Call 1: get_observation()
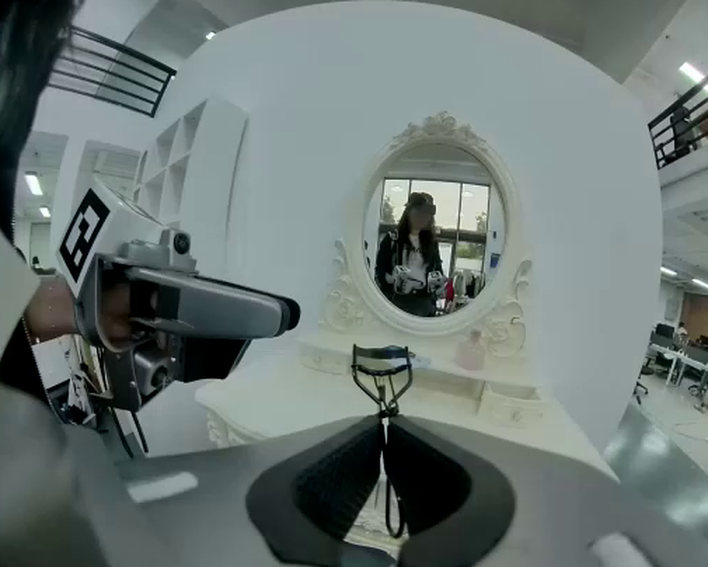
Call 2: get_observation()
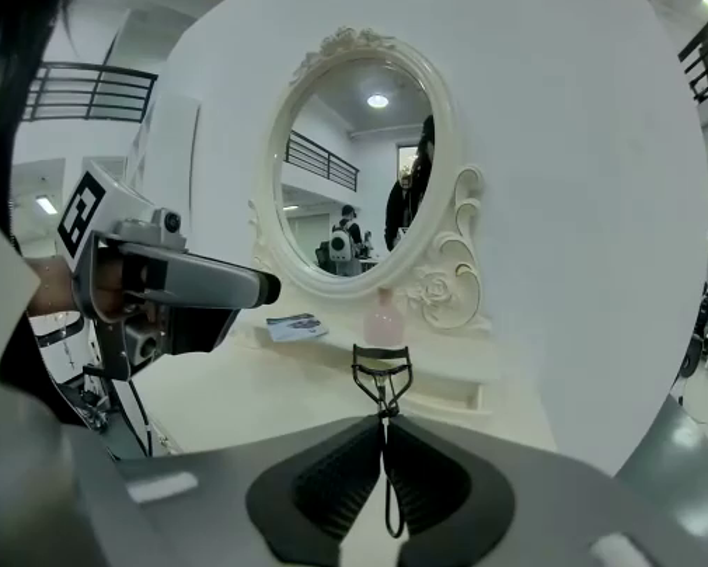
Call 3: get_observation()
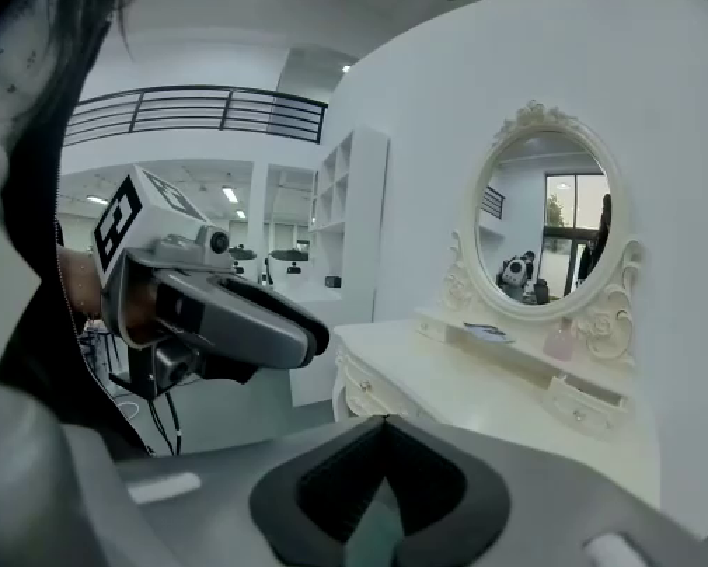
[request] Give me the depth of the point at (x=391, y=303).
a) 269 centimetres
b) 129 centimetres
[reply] b
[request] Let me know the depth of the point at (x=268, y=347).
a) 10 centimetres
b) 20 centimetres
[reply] a
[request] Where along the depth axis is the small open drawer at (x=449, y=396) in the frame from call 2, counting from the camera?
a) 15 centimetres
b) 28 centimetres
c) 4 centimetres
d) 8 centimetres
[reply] b
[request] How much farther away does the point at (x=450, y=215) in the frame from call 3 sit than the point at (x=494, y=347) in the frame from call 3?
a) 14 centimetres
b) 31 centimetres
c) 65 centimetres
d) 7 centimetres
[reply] b
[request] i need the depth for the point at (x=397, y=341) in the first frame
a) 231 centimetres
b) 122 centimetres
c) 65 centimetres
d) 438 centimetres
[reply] c
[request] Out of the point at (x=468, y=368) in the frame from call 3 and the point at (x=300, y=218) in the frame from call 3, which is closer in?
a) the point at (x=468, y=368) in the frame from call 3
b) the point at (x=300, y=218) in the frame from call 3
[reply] a
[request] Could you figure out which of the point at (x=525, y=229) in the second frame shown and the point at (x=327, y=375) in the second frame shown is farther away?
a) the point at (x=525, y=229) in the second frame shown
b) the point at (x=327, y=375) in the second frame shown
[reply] b
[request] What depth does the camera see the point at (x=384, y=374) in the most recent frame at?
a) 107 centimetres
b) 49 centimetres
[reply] b
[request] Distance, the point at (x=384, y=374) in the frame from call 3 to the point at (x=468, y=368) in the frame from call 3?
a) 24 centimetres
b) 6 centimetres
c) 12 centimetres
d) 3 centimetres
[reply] a
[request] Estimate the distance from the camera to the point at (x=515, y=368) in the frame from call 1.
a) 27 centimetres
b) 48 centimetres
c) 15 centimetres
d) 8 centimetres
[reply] b
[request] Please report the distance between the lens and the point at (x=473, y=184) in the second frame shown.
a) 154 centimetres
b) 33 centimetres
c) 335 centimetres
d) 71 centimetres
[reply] b
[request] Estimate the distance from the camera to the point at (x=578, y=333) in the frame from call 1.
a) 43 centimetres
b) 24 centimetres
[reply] a
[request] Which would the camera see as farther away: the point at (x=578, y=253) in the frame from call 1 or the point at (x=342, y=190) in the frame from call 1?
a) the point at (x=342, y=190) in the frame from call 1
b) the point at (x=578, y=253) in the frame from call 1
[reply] a
